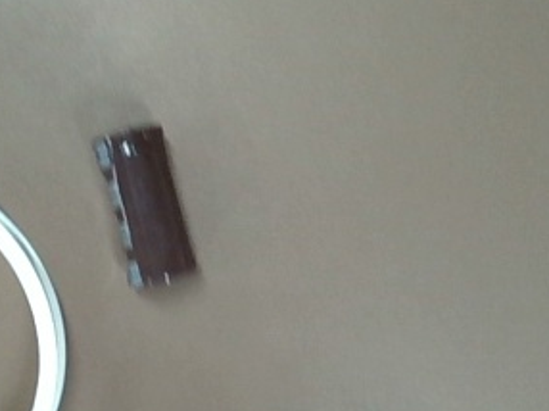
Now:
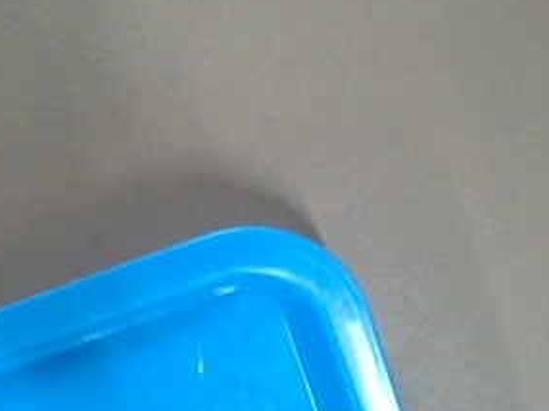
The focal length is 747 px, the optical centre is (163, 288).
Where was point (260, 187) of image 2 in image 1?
out of view
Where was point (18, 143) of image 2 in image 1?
out of view
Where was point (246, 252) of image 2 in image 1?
out of view
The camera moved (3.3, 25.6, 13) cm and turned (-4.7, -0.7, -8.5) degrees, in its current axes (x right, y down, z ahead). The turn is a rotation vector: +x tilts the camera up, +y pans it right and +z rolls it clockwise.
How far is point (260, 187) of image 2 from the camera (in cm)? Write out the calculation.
In image 1: out of view, so can't triangulate
Depth ~ 24.1 cm
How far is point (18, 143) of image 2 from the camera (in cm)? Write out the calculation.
In image 1: out of view, so can't triangulate
Depth ~ 24.3 cm
